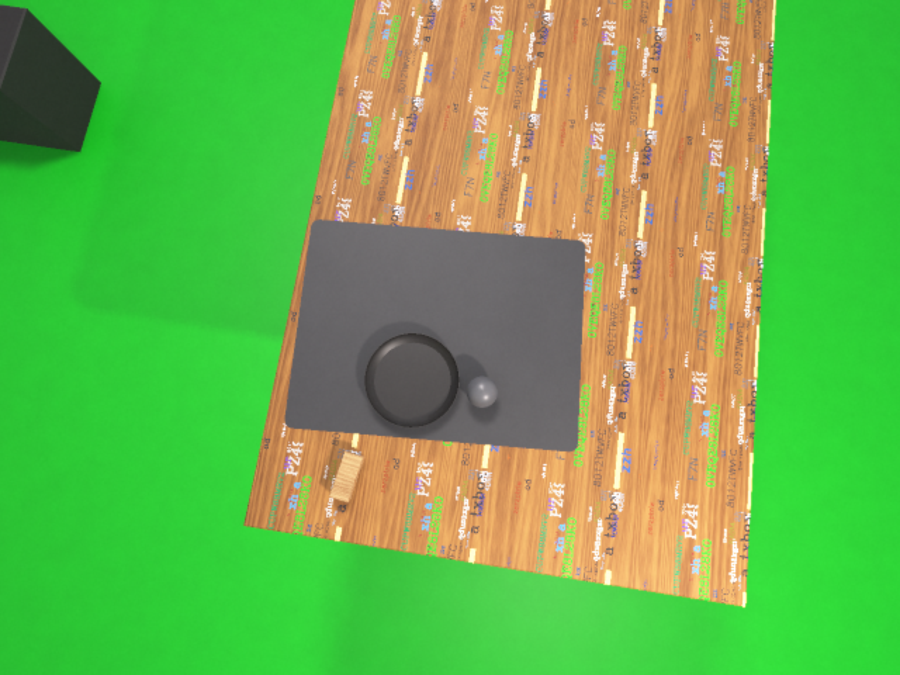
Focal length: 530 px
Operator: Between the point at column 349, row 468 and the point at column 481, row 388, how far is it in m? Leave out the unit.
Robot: 0.207
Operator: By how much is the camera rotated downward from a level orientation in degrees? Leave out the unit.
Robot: 80
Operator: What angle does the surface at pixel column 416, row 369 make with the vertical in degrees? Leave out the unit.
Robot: 90
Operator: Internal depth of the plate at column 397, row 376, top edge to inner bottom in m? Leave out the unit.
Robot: 0.012
